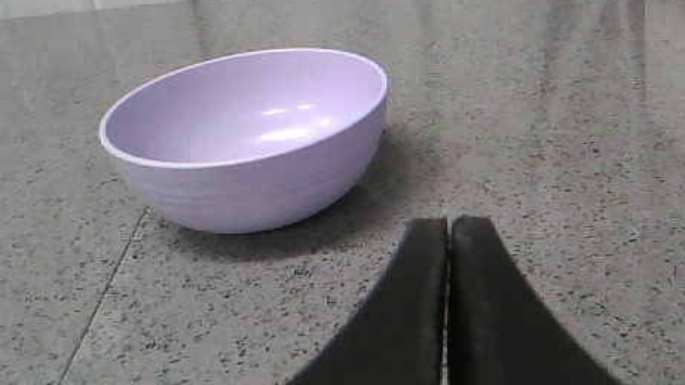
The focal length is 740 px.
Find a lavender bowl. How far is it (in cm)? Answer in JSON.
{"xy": [241, 141], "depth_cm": 40.3}
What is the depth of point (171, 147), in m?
0.38
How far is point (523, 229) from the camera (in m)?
0.34
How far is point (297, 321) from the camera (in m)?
0.29
